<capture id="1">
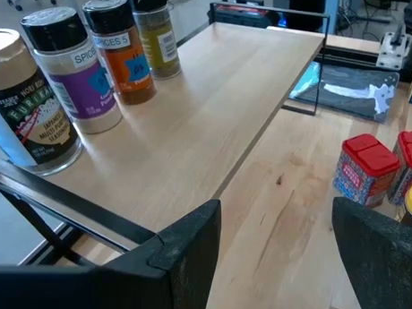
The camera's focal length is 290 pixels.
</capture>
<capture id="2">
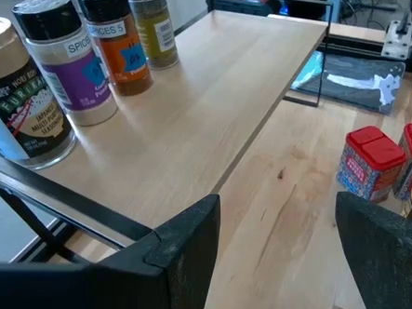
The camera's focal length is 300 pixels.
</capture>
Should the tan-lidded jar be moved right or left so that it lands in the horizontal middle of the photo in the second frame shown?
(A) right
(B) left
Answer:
A
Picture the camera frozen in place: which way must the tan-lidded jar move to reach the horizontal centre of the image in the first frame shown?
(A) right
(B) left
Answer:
A
